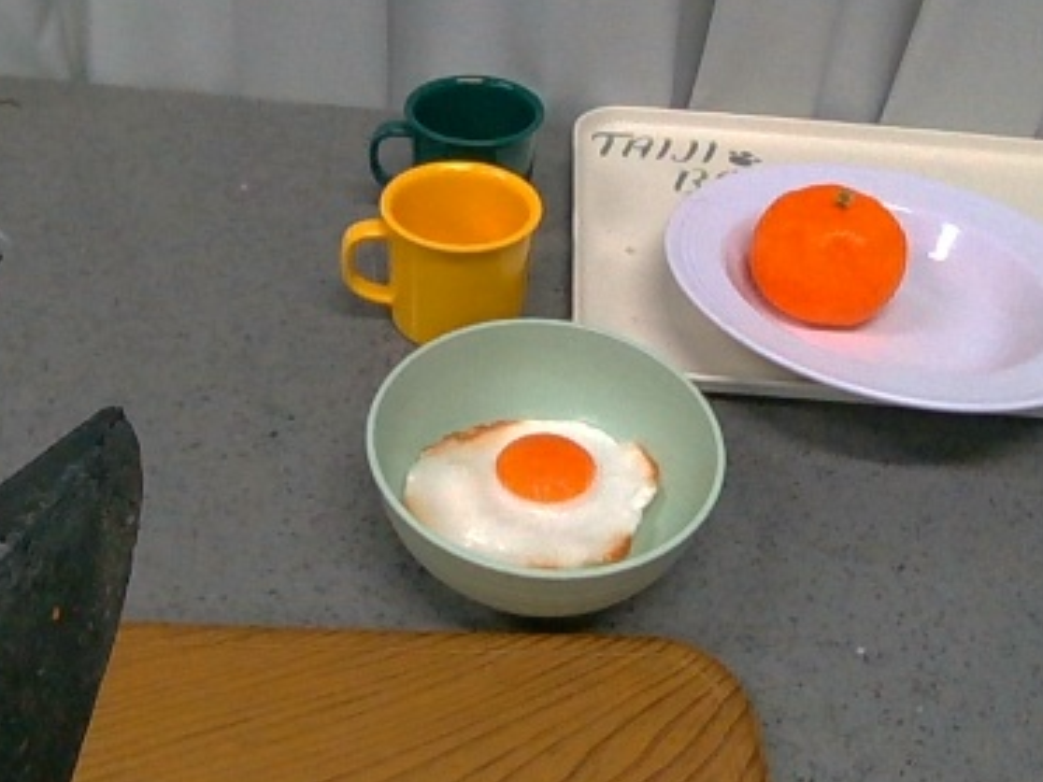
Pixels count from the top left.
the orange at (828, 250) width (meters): 0.07
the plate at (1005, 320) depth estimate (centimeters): 59
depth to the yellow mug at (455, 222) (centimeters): 56
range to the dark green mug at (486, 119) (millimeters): 641
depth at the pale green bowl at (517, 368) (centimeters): 48
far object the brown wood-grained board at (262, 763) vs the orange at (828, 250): orange
